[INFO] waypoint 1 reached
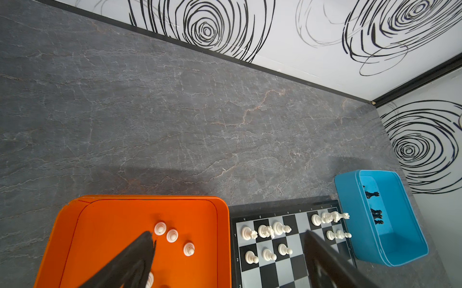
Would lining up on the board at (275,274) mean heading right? Yes.
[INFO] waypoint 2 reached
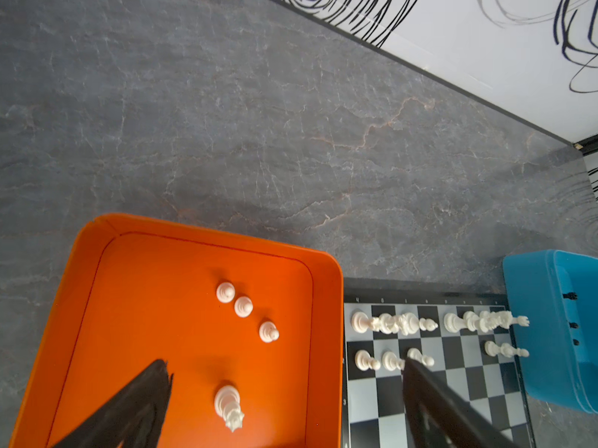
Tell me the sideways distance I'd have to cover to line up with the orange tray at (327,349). 1.4 inches to the right.
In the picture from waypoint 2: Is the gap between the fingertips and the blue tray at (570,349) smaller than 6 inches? No.
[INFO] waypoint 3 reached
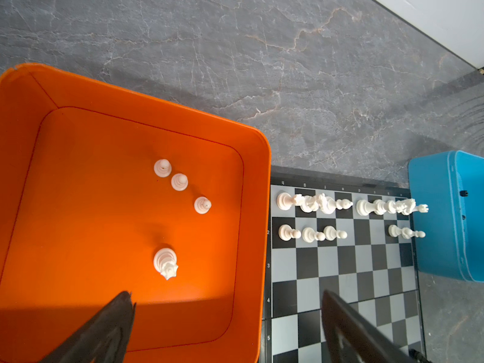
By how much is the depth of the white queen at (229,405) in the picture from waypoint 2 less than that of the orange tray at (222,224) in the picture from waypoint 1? 2.3 inches.
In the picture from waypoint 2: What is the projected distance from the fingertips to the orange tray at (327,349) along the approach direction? Approx. 3.2 inches.
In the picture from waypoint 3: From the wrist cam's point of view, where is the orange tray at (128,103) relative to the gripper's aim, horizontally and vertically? 3.0 inches to the left, 2.7 inches up.
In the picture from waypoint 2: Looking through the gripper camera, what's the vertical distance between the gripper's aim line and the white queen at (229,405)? 3.8 inches down.
